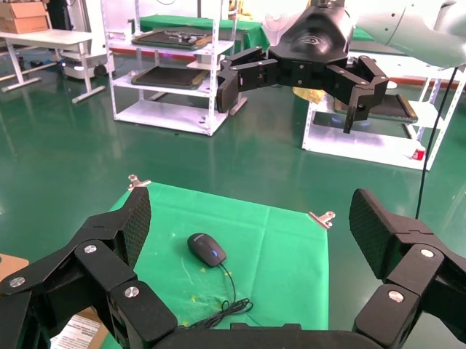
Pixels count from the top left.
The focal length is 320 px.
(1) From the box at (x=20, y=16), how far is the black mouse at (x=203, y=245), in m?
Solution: 3.32 metres
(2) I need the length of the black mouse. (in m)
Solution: 0.09 metres
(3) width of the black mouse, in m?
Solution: 0.05 metres
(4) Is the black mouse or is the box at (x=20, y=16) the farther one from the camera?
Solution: the box
